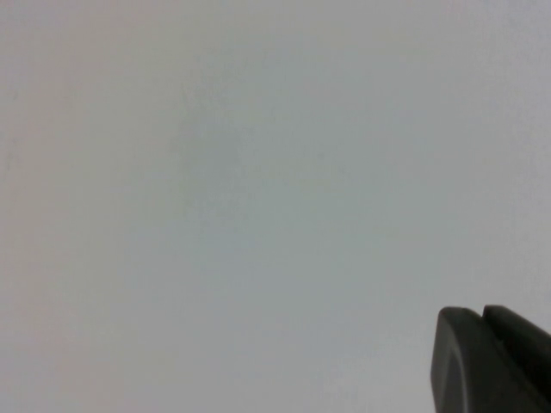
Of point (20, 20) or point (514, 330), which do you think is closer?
point (514, 330)

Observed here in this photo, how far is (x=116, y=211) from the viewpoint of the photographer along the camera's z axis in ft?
1.42

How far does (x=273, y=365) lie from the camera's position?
0.44 meters

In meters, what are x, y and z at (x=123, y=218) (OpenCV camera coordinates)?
(-0.123, 0.005, 0.433)

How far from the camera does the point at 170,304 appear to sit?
1.441ft

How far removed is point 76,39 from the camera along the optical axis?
41.6cm

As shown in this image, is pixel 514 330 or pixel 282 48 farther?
pixel 282 48

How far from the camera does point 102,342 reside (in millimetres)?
444

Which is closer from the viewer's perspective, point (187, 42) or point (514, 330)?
point (514, 330)

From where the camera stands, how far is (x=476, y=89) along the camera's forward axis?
40.8 centimetres

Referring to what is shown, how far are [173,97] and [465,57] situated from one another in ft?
0.76

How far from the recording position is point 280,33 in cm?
40.9

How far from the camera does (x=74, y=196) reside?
1.418ft

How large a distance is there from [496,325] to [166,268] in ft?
1.19

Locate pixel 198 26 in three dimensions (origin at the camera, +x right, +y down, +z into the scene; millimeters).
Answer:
(-58, -148, 412)

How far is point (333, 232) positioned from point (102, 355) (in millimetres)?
222

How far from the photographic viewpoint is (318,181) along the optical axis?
421 millimetres

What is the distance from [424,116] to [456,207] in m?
0.08

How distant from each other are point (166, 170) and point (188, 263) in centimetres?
7.9

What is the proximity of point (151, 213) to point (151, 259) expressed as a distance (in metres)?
0.04

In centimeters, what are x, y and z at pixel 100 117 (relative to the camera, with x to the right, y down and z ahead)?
(-13.9, -7.8, 42.4)
